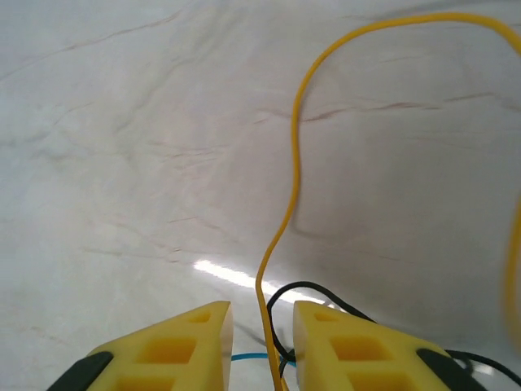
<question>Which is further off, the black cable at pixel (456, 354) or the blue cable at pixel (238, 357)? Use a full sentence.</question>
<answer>Out of the black cable at pixel (456, 354) and the blue cable at pixel (238, 357), the one further from the camera is the blue cable.</answer>
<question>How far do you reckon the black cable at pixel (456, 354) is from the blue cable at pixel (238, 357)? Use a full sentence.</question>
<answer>The segment joining the black cable at pixel (456, 354) and the blue cable at pixel (238, 357) has a length of 7.9 cm.</answer>
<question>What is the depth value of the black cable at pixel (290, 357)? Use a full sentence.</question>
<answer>The range from the camera to the black cable at pixel (290, 357) is 12.2 cm.</answer>
